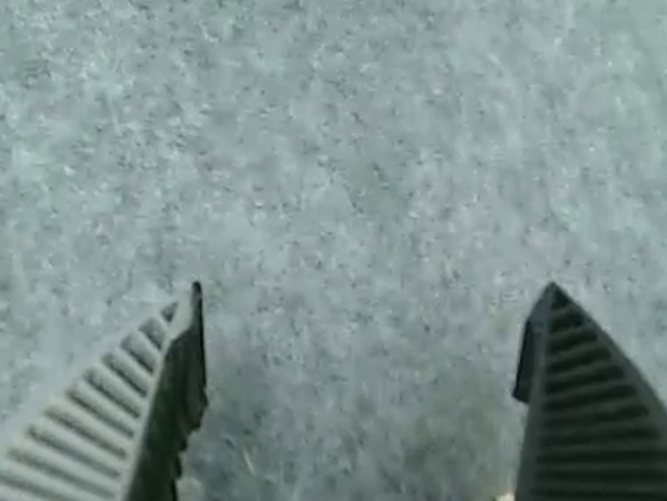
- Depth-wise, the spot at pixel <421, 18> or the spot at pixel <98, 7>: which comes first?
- The spot at pixel <98, 7>.
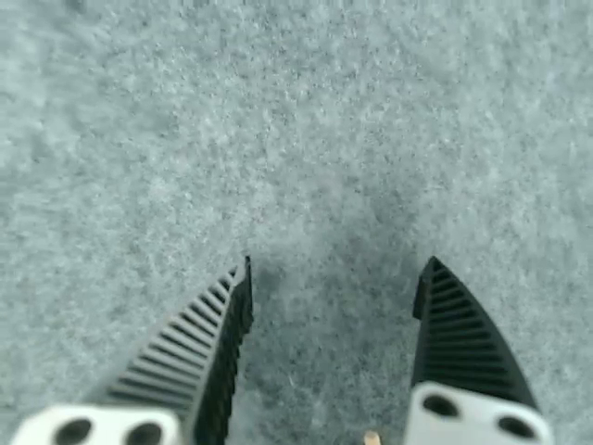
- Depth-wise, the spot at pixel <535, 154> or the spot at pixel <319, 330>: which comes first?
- The spot at pixel <319, 330>.
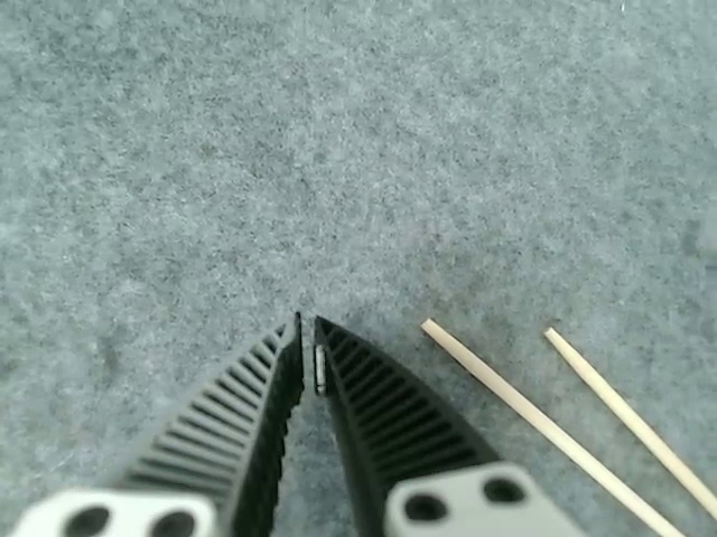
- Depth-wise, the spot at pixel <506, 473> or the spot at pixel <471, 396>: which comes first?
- The spot at pixel <506, 473>.
